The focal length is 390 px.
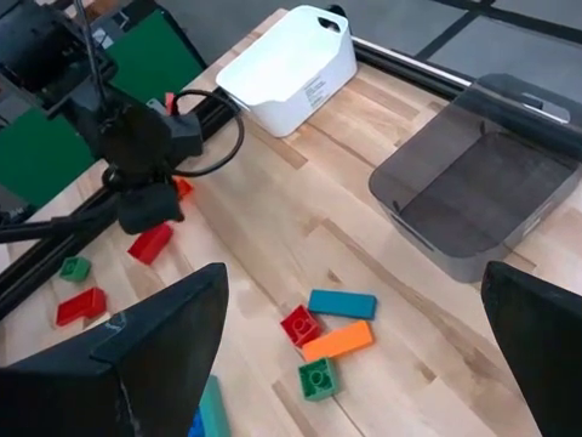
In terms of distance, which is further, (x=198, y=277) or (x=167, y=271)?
(x=167, y=271)

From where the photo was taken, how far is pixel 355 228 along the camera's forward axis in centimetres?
47.4

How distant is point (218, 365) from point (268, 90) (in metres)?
0.45

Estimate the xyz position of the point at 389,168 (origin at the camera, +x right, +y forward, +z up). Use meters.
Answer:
(0.104, 0.406, 0.053)

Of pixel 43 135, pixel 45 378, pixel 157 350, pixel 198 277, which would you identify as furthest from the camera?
pixel 43 135

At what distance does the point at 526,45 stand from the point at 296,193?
1604 millimetres

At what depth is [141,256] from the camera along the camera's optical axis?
57.9 cm

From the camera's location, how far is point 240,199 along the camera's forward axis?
0.58 metres

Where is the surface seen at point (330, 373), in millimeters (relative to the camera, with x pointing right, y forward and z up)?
(39, 377, -149)

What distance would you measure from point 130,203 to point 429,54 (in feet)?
5.83

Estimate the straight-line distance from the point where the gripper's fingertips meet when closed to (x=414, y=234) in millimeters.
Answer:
288

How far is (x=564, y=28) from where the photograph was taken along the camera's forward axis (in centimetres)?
154.5

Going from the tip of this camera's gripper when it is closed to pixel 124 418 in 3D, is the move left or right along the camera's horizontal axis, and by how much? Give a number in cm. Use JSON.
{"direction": "left", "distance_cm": 4.6}

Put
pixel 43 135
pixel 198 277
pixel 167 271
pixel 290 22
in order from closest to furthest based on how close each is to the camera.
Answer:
pixel 198 277 → pixel 167 271 → pixel 290 22 → pixel 43 135

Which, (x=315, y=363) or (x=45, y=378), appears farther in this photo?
(x=315, y=363)

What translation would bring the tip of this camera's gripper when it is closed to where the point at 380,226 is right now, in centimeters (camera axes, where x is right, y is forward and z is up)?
(8.6, 35.3, 0.9)

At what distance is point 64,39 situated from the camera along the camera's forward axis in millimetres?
361

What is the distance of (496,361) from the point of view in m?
0.34

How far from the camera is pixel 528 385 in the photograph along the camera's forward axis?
0.271ft

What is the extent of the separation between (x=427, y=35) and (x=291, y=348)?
1.92 m

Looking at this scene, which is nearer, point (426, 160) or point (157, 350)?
point (157, 350)

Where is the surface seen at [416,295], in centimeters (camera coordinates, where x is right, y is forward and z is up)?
(13.1, 40.1, -8.0)

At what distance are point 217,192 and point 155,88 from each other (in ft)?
3.81

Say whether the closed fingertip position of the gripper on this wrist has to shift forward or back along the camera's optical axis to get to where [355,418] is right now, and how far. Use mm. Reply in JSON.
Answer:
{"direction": "forward", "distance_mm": 259}

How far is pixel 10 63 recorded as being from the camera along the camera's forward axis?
13.64 inches

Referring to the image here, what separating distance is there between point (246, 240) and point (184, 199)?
0.16m

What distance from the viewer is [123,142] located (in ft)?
1.19
